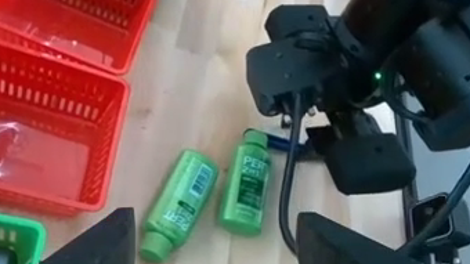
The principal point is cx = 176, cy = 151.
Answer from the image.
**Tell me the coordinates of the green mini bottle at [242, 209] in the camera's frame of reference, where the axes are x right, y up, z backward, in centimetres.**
5.4, -4.8, -36.9

